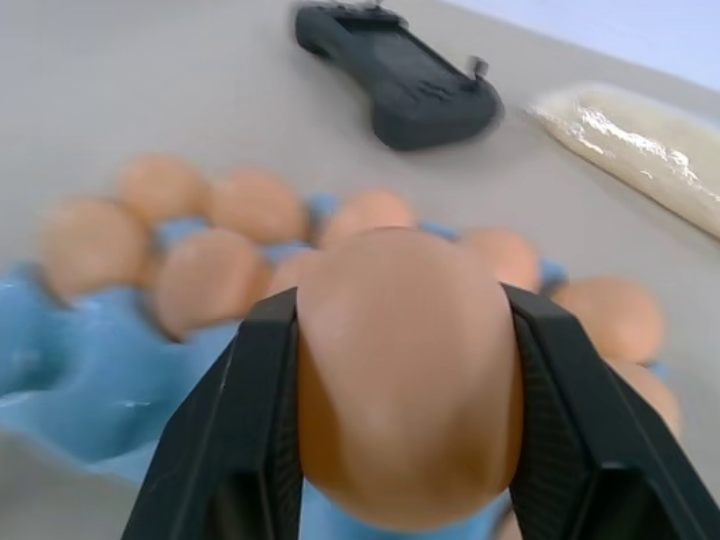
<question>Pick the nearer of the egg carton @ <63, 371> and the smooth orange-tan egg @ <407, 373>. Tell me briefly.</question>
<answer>The smooth orange-tan egg, it seems.</answer>
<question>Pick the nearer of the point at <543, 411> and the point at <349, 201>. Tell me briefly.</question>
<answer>The point at <543, 411>, it seems.</answer>
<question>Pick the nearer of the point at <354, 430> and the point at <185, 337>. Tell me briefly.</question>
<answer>The point at <354, 430>, it seems.</answer>
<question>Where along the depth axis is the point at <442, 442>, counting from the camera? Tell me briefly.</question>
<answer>Looks like 7.1 centimetres.</answer>
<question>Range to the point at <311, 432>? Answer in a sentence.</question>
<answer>The point at <311, 432> sits about 7.5 centimetres away.</answer>
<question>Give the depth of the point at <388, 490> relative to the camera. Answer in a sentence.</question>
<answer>The camera is 7.2 centimetres from the point at <388, 490>.</answer>
